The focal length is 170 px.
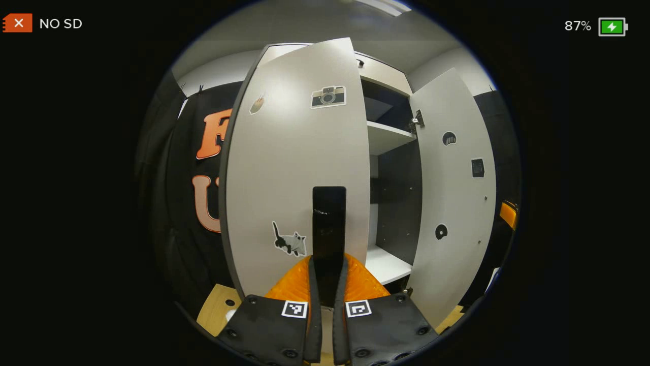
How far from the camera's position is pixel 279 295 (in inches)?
2.82

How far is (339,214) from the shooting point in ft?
0.38

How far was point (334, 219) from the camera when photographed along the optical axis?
0.12 m

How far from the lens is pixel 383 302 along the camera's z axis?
0.06 meters

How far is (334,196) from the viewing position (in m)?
0.12

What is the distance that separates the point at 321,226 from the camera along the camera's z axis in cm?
11.6

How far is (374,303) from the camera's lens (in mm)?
59

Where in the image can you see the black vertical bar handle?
(328,229)
